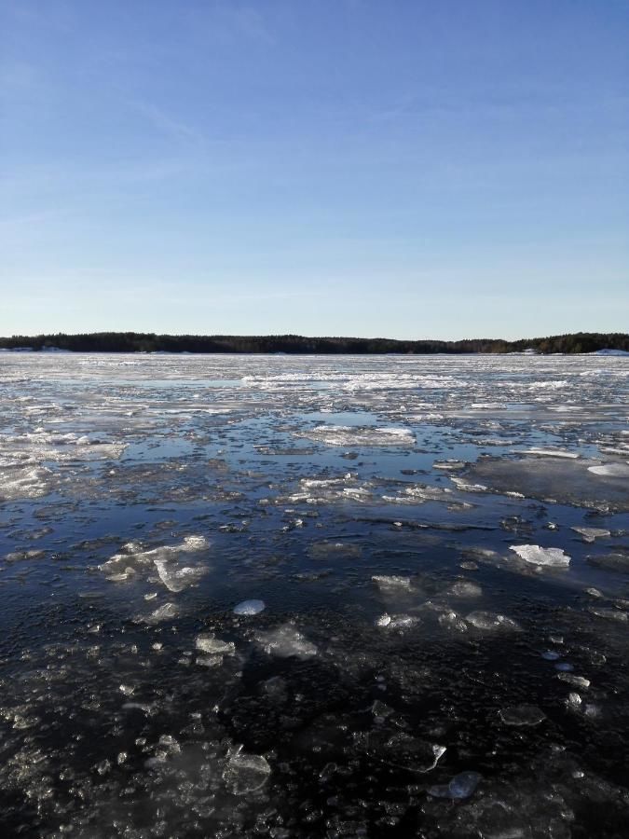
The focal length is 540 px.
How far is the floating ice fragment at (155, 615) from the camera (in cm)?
347.5
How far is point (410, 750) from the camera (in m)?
2.324
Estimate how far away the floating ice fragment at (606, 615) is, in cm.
347.9
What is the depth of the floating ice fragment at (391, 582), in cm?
393.0
